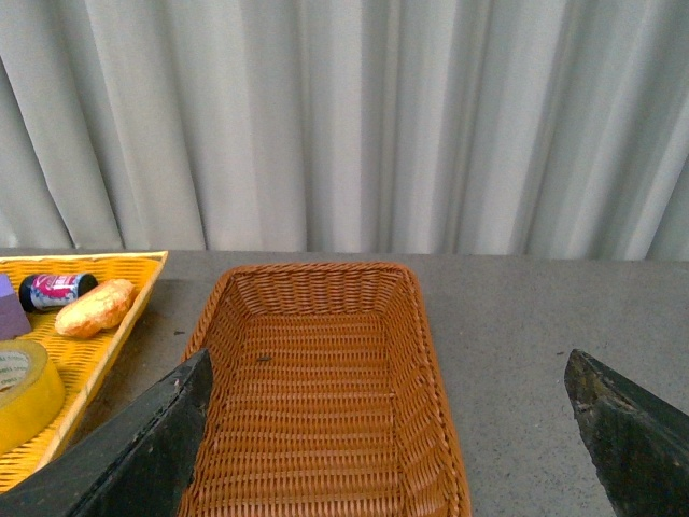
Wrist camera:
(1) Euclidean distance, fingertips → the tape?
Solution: 425 millimeters
